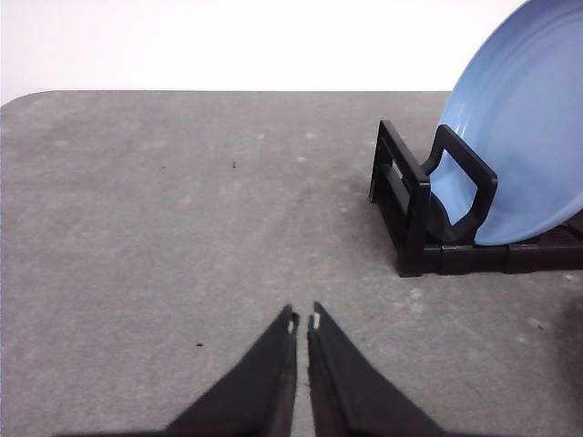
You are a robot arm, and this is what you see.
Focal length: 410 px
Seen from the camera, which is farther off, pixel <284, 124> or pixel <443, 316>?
pixel <284, 124>
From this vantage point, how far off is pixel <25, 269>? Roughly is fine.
31 cm
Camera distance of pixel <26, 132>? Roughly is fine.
53 cm
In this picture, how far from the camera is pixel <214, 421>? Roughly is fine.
7 cm
